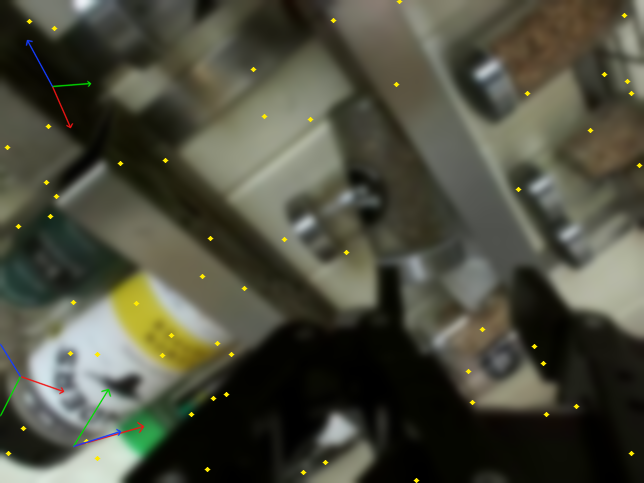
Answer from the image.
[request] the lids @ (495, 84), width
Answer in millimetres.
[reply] It measures about 43 millimetres.
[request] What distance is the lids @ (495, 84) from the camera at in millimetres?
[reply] The camera is 254 millimetres from the lids @ (495, 84).
